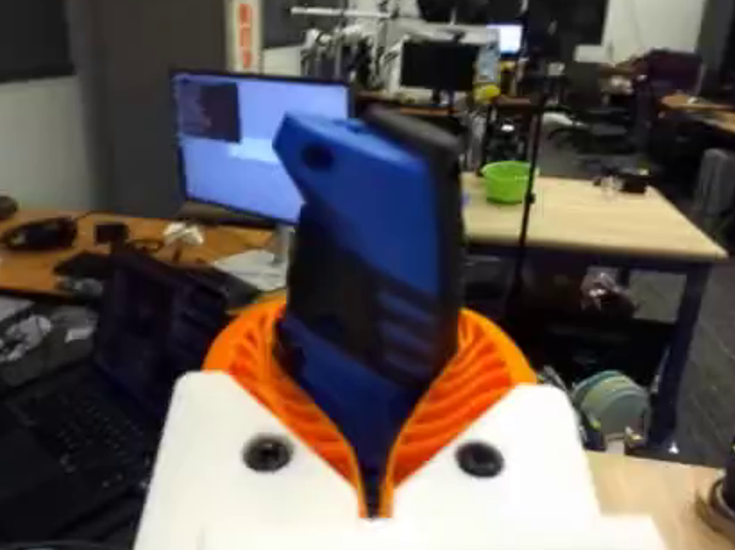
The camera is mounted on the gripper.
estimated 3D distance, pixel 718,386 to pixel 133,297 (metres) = 3.05
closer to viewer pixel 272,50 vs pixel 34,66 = pixel 34,66
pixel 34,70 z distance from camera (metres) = 2.61
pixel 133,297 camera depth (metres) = 0.96
